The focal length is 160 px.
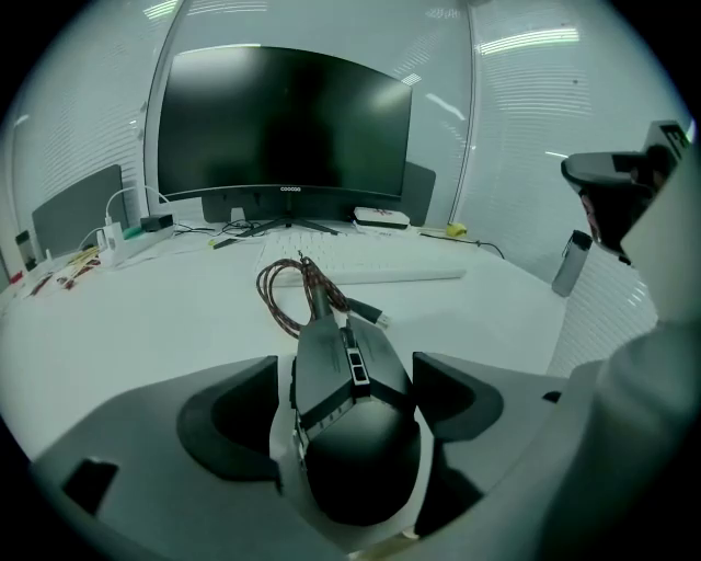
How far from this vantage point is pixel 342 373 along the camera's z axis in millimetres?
86

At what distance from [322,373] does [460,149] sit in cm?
99.0

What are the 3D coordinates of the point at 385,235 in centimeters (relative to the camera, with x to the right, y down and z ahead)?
(9.8, -12.0, 44.3)

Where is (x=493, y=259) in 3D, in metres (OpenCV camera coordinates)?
(0.517, -0.068, 0.482)

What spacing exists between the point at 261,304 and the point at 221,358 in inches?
2.91

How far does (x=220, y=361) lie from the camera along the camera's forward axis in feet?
0.35

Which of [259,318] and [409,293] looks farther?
[409,293]

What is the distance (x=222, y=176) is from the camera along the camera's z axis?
0.862 feet

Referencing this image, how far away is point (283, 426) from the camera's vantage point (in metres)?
0.08

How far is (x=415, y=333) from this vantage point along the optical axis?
0.16 m

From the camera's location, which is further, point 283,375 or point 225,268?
point 225,268

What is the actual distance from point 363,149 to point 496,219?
2.101 ft

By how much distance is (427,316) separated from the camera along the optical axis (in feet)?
0.61

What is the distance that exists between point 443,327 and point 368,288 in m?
0.10

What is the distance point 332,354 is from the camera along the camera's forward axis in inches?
3.79

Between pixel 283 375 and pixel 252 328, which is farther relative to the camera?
pixel 252 328

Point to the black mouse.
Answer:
(353,428)

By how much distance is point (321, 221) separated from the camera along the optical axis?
1.625ft
